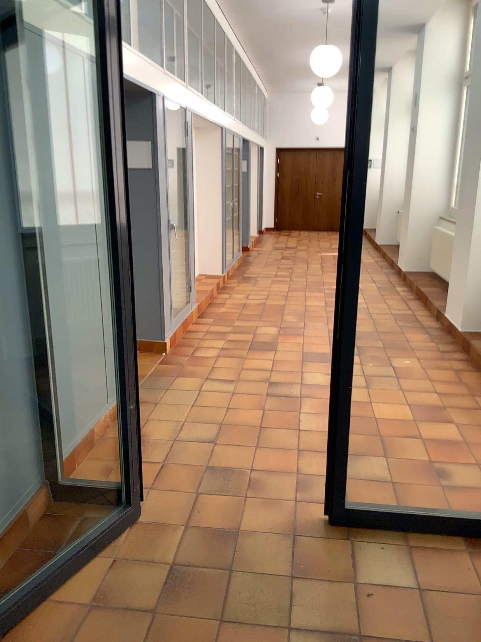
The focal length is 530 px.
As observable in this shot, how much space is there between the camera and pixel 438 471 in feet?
9.37

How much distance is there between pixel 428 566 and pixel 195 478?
1193 mm

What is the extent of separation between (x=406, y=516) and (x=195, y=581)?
0.97m

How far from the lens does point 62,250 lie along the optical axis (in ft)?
8.69

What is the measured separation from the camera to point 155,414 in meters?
3.55

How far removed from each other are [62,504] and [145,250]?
2495mm

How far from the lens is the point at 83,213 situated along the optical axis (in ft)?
9.25

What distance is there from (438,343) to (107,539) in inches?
143

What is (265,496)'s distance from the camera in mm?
2646

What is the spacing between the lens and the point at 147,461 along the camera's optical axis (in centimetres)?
297

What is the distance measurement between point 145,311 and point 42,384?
2322mm

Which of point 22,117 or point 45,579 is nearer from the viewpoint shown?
point 45,579

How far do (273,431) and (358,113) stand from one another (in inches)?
78.7

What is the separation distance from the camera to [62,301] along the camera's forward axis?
104 inches

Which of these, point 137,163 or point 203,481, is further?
point 137,163

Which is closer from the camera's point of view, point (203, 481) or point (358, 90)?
point (358, 90)

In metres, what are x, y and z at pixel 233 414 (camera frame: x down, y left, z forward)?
(0.66, 0.04, 3.52)

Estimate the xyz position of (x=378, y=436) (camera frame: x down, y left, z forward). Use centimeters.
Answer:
(74, -84, 324)

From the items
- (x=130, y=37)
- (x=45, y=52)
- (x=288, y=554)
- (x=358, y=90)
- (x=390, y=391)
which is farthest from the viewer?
(x=390, y=391)

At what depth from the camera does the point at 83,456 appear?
3027 mm

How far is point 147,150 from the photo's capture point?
4.48 meters

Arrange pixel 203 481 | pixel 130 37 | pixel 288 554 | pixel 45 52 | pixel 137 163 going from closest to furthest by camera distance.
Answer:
pixel 288 554, pixel 45 52, pixel 203 481, pixel 130 37, pixel 137 163

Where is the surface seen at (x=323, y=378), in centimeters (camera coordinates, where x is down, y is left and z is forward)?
(49, -64, 407)
